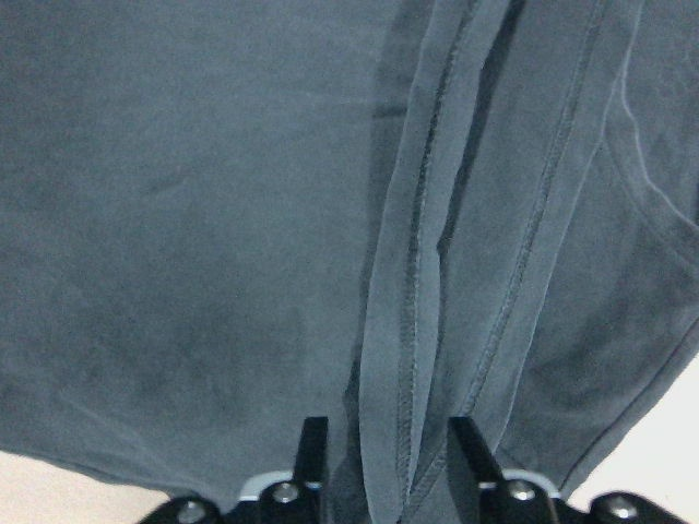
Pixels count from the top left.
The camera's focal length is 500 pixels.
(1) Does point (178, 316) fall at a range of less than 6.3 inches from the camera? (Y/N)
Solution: N
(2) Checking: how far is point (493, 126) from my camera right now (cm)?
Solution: 23.8 centimeters
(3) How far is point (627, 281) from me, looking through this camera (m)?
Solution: 0.238 meters
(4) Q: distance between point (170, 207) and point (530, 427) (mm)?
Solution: 184 millimeters
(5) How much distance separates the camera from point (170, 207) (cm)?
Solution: 20.9 centimeters
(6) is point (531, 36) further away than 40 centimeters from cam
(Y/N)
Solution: N
